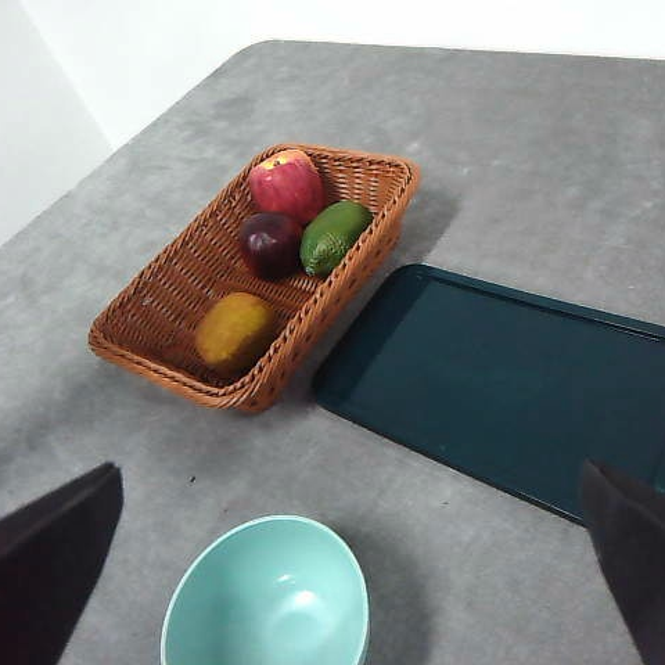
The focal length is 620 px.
**Question:** I need to know whether the fruit is less than 0.7 meters from the hand's fingertips.
**Answer:** yep

